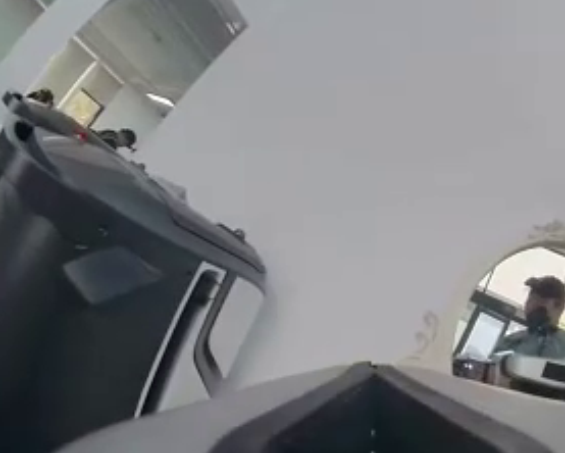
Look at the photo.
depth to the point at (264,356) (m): 1.00
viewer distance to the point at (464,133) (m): 0.91
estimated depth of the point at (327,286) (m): 0.97
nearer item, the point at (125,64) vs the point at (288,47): point at (288,47)
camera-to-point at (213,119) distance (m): 1.76
